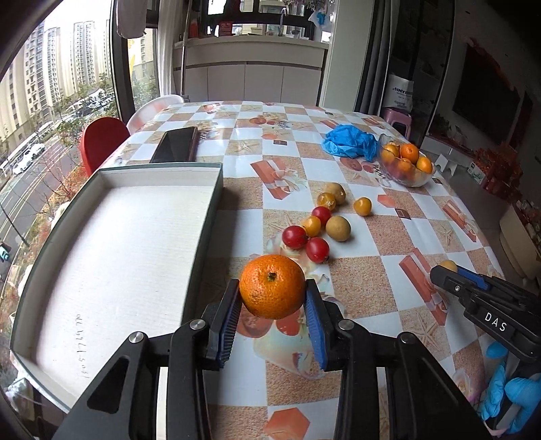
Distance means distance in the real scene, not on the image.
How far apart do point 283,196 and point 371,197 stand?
134mm

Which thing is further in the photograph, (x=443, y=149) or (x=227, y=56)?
(x=443, y=149)

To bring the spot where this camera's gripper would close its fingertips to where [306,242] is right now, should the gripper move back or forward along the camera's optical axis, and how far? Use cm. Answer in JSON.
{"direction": "forward", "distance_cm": 6.9}

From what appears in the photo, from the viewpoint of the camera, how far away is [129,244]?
0.619ft

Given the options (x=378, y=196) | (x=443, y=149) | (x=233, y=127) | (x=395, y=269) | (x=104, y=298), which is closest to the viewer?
(x=104, y=298)

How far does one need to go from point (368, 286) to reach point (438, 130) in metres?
2.749

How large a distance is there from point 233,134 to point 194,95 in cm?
137.9

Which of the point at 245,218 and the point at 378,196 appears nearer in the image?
the point at 245,218

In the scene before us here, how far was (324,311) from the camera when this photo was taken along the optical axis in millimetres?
90

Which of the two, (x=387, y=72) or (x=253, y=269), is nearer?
(x=253, y=269)

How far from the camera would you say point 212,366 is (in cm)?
6.6

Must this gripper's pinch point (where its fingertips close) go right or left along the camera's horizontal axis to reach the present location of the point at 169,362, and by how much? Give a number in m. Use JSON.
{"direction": "left", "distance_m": 0.035}

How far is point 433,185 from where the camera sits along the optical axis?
33.4 centimetres

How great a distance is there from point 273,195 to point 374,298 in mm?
169

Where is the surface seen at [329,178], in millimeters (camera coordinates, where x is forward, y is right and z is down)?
(302, 86, -80)

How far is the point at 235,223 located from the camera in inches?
8.91

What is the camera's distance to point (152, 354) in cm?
6.2

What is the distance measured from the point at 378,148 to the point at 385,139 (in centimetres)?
5.1

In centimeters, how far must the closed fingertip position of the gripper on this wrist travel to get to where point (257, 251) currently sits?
7.6

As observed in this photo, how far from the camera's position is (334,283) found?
187 millimetres

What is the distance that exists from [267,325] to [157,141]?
1.338ft

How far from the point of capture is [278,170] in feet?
0.993

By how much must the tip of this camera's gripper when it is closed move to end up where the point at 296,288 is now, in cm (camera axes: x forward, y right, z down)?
(-2.5, 1.2, -0.5)

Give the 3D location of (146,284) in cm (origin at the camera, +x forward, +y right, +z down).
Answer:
(16.3, -11.6, 4.9)

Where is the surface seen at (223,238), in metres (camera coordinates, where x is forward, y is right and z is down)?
(0.211, -0.051, 0.007)

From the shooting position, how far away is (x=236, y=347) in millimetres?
142

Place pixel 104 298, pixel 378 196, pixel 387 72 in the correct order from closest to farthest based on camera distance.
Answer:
pixel 104 298 → pixel 378 196 → pixel 387 72
